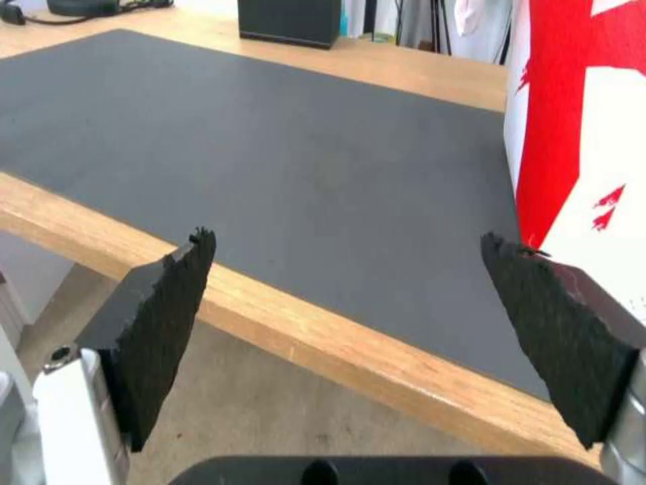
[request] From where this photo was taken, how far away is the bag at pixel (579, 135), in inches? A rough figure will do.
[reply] 8
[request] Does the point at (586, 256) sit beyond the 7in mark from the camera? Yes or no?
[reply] Yes.
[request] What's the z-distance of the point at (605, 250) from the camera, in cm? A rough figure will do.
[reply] 21
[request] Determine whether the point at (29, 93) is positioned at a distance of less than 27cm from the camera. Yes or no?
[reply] No.
